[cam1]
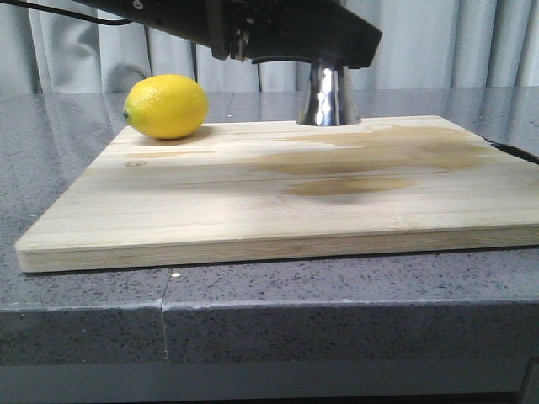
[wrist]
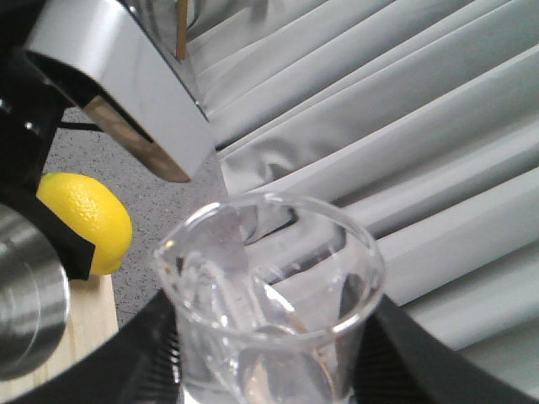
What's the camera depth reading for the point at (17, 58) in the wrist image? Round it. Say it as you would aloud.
fourteen centimetres
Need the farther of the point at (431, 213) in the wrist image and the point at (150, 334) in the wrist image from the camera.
the point at (431, 213) in the wrist image
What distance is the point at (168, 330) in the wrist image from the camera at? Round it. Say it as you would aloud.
nine centimetres
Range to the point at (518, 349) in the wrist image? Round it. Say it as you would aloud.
fifty-one centimetres
